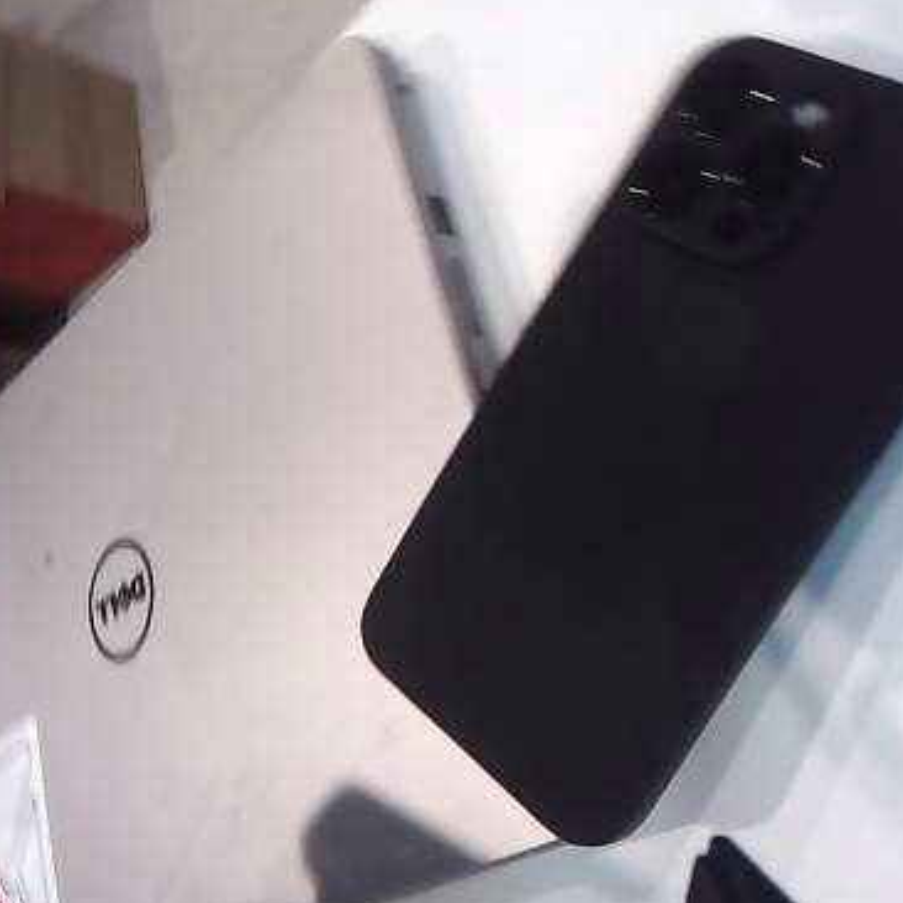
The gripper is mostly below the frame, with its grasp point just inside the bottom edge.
Input: Along the tool's pointing axis, how far past the tip is the black phone at column 709, row 423?
Output: Roughly 13.6 cm
Input: Looking at the image, how far left or right of the fingertips is the black phone at column 709, row 423?
Output: Right: 7.3 cm
